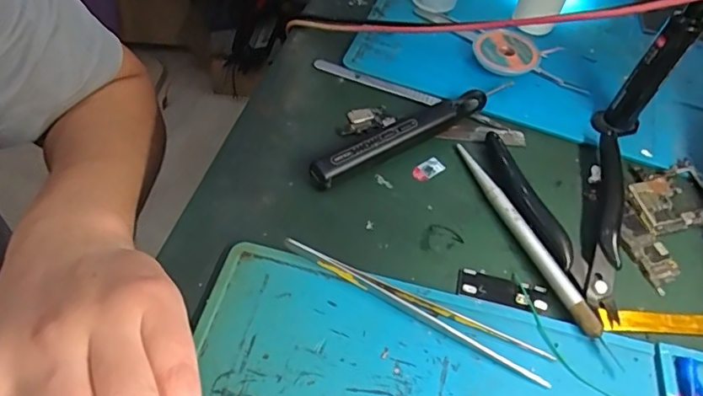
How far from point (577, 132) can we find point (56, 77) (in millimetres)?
338

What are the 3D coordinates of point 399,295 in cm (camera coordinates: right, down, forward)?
(2.3, 4.6, 24.4)

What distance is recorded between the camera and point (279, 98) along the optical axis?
12.82 inches

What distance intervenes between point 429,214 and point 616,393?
121 mm

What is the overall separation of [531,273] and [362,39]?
195 mm

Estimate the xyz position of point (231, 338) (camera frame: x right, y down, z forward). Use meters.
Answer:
(-0.053, 0.062, 0.228)

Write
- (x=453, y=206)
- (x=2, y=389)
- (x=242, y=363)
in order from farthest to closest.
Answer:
(x=453, y=206)
(x=242, y=363)
(x=2, y=389)

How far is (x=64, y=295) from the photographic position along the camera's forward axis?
192 millimetres

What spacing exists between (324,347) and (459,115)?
165 mm

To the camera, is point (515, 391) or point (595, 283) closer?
point (515, 391)

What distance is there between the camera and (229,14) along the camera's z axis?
1375mm

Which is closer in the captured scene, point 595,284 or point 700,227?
point 595,284

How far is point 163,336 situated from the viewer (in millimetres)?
185

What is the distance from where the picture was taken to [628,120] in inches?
12.61

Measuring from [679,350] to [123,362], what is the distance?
9.44 inches

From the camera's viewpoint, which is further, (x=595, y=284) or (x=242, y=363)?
(x=595, y=284)

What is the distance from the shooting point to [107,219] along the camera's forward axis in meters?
0.26

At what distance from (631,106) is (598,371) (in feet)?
0.54

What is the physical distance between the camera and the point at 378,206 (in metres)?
0.28

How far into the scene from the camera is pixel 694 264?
0.28m

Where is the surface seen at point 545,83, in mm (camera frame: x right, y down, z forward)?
(133, -78, 355)

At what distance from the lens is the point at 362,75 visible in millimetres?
341

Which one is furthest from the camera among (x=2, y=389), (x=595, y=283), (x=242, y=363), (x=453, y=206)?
(x=453, y=206)
